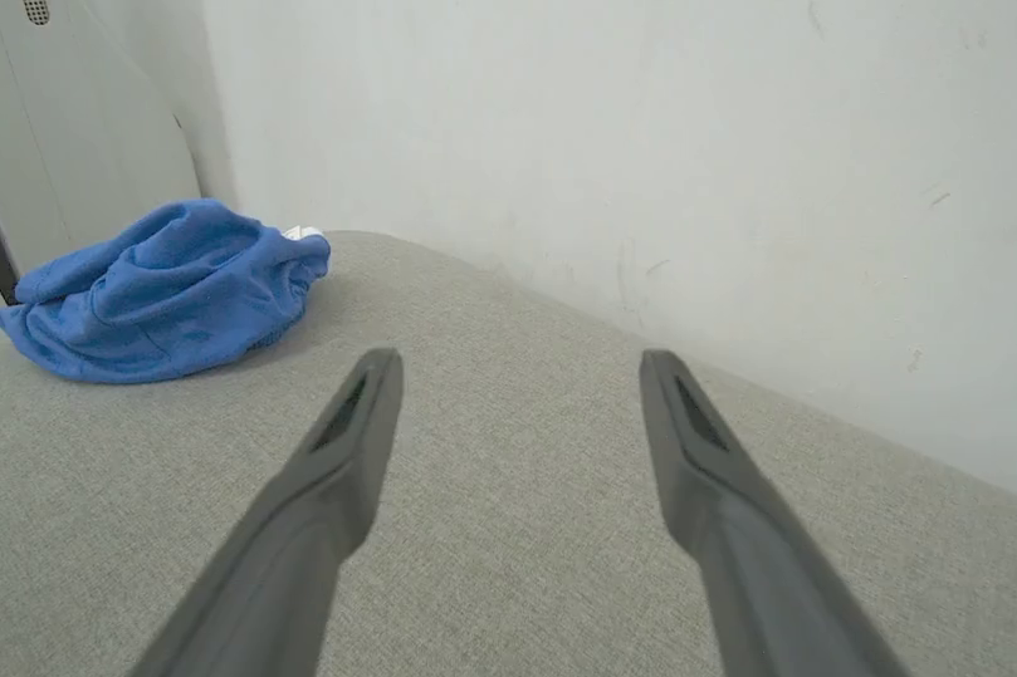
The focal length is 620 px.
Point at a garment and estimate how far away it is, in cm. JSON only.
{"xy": [157, 293], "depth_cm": 35.1}
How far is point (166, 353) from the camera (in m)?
0.363
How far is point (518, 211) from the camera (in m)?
0.665
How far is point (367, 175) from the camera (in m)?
0.798
